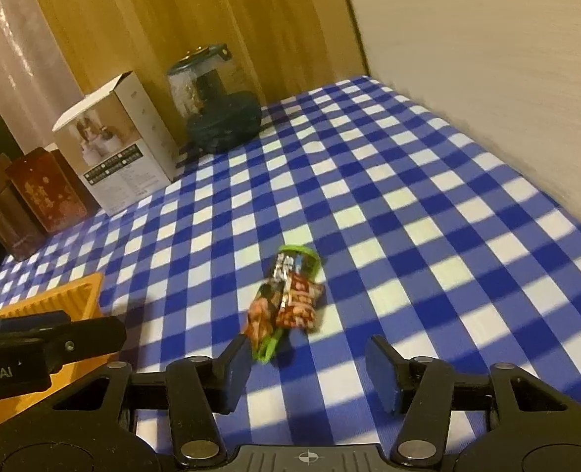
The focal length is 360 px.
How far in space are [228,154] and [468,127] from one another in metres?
0.360

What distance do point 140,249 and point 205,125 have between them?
0.214 meters

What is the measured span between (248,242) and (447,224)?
20.3 cm

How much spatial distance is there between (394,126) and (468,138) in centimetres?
11.2

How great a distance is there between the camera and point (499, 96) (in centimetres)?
31.6

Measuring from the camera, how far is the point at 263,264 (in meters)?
0.358

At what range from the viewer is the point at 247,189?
47.8 centimetres

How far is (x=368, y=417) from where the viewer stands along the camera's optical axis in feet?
0.695

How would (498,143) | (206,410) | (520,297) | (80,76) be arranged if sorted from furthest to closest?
(80,76) → (498,143) → (520,297) → (206,410)

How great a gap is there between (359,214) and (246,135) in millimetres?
290

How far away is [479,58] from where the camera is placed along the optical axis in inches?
12.54

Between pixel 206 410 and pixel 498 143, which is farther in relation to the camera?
pixel 498 143

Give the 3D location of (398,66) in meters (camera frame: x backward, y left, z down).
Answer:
(-0.529, -0.169, -0.273)

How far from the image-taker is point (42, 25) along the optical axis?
108.4 cm

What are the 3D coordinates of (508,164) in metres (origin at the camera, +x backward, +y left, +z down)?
(-0.352, -0.238, -0.082)

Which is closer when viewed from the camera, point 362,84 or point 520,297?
point 520,297

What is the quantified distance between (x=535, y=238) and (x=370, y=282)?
15.0 cm

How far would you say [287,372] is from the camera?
0.850 ft

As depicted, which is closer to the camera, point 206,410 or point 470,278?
point 206,410

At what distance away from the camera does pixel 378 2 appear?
0.477 m

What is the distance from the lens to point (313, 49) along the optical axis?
0.625m

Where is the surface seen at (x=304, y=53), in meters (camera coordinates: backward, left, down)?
(-0.627, -0.022, -0.340)

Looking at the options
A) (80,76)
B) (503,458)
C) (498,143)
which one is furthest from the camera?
(80,76)
